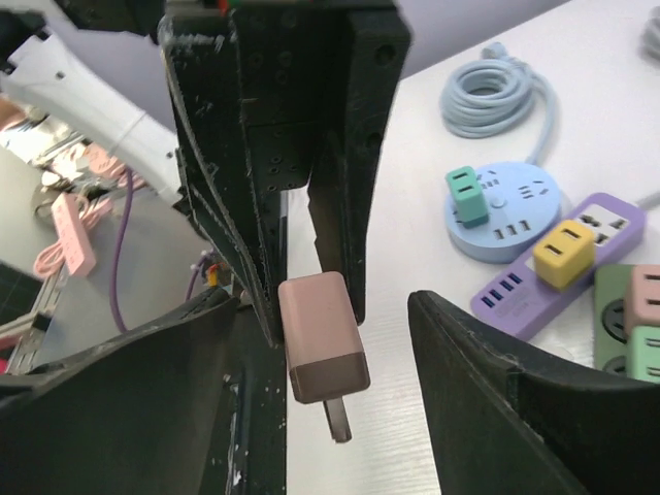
Out of the point at <73, 424> and the purple strip at <516, 294>, the one further from the camera is the purple strip at <516, 294>.
The estimated distance from the round blue strip at <516, 222> to the point at <26, 264> is 271.5 centimeters.
The camera sees the plug at <320, 320> at a depth of 14.5 centimeters.
